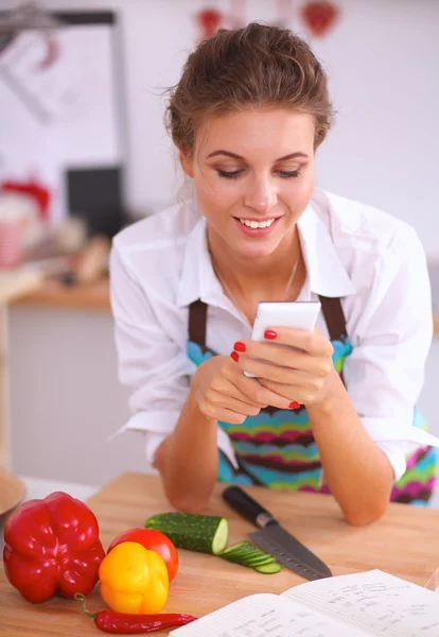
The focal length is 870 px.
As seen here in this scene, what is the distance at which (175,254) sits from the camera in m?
1.54

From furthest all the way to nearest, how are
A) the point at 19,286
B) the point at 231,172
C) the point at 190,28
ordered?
1. the point at 190,28
2. the point at 19,286
3. the point at 231,172

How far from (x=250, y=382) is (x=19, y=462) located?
2.23 m

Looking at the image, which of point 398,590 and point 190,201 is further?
point 190,201

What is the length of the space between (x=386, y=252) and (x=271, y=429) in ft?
1.30

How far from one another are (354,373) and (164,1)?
2.25 metres

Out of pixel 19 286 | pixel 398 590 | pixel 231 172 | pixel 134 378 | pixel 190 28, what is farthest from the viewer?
pixel 190 28

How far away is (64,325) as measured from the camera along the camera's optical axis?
10.00 ft

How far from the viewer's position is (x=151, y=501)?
4.56 feet

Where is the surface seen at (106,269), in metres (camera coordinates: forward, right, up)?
(3.27, -0.43, 0.19)

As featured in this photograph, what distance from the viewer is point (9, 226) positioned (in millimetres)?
2863

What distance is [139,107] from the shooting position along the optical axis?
3.36m

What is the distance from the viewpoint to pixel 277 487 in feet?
5.56

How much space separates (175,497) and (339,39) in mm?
2222

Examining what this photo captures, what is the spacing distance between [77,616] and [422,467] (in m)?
0.91

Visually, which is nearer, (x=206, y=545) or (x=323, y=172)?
(x=206, y=545)

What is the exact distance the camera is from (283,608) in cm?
98

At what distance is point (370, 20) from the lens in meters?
3.06

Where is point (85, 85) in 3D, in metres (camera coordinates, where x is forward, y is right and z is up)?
(3.39, -0.52, 0.91)

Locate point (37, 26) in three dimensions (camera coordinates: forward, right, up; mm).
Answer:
(2332, -489, 785)

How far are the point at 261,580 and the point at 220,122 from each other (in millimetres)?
630

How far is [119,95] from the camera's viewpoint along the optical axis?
3369mm
